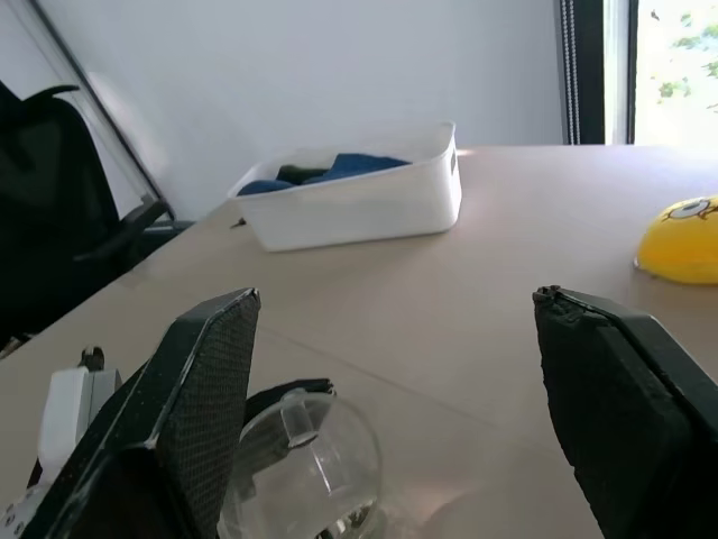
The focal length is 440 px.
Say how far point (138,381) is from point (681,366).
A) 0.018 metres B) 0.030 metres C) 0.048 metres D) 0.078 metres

D) 0.078 metres

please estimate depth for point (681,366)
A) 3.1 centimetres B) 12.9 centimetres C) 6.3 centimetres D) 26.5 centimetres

C) 6.3 centimetres

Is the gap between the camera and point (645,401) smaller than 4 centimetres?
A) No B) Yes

A) No

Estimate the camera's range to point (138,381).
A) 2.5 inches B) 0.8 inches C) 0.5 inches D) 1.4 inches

A) 2.5 inches

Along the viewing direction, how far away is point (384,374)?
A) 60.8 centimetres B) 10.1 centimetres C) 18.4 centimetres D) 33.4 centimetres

D) 33.4 centimetres

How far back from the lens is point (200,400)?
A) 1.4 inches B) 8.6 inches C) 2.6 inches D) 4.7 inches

C) 2.6 inches

